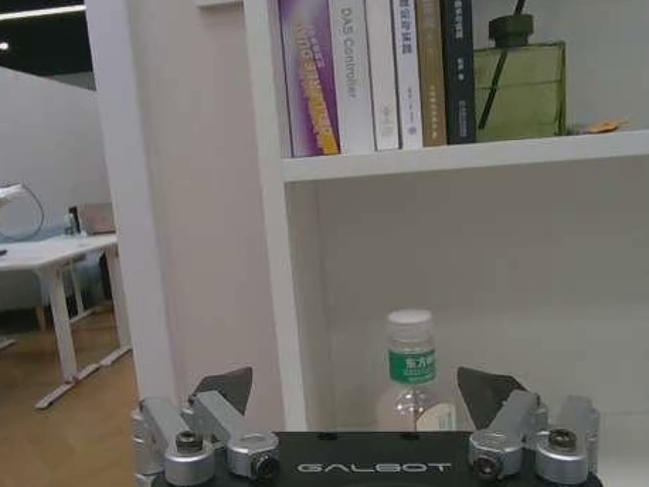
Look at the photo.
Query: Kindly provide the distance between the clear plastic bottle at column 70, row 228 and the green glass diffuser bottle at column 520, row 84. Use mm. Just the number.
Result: 4315
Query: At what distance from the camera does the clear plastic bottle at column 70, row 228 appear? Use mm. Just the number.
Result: 4260
